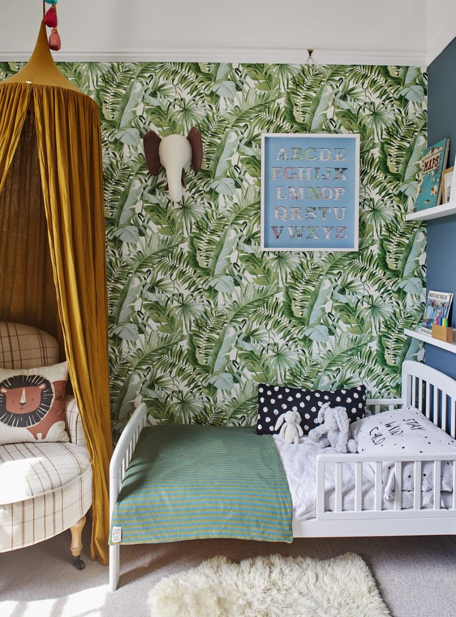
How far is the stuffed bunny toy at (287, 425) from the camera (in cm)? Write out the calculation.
Edge pixels: (289, 410), (289, 444)
True size ≈ 18.2 cm
Size in the image = 444 - 410 = 34 px
Focal length ≈ 470 px
Depth = focal length × true size / size in the image = 470 × 18.2 / 34 = 251.6 cm
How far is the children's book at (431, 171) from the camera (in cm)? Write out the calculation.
Edge pixels: (437, 142), (426, 209)
True size ≈ 37.1 cm
Size in the image = √((437 - 426)² + (209 - 142)²) = 68 px
Depth = focal length × true size / size in the image = 470 × 37.1 / 68 = 256.4 cm
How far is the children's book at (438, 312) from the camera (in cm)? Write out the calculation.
Edge pixels: (441, 291), (430, 335)
True size ≈ 25.0 cm
Size in the image = √((441 - 430)² + (335 - 291)²) = 45 px
Depth = focal length × true size / size in the image = 470 × 25.0 / 45 = 261.1 cm
